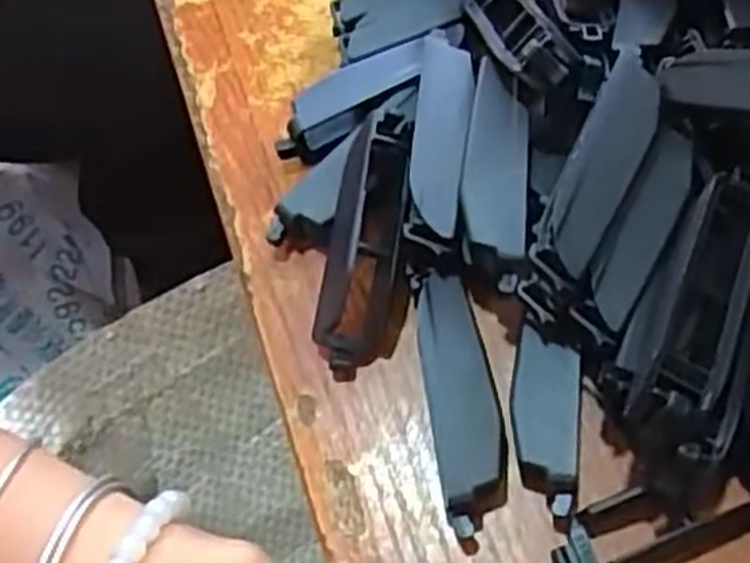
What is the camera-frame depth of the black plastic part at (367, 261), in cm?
26.6
